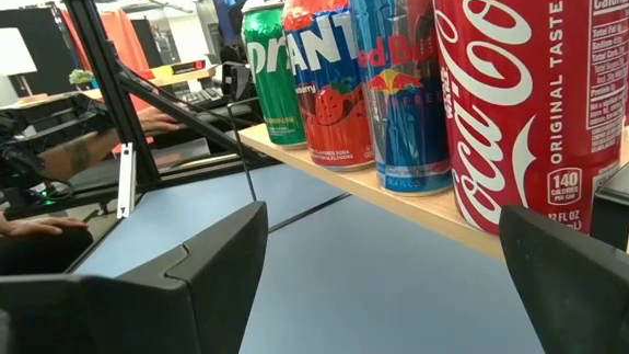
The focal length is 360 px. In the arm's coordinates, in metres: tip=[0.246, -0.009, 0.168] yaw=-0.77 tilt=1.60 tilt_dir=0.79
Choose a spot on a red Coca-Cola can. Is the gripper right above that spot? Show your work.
Red Coca-Cola can: at (525, 81)
Spot straight below the gripper: below the picture
Error right in the picture ≈ 0.063 m
Error up in the picture ≈ 0.043 m
Picture right, in the arm's axes = (cos(yaw), sin(yaw)) = (cos(-0.77), sin(-0.77)) = (0.718, -0.696)
Picture up, in the arm's axes = (-sin(yaw), cos(yaw)) = (0.696, 0.718)
Move = error right × picture right + error up × picture up = 0.063 × (0.718, -0.696) + 0.043 × (0.696, 0.718) = (0.075, -0.013) m
Target = tip + move = (0.246, -0.009) + (0.075, -0.013) = (0.321, -0.022) m
Length of the move = √(0.075² + (-0.013)²) = 0.076 m
Lined up (within 0.02 m)? 0.076 ≥ 0.02, so no
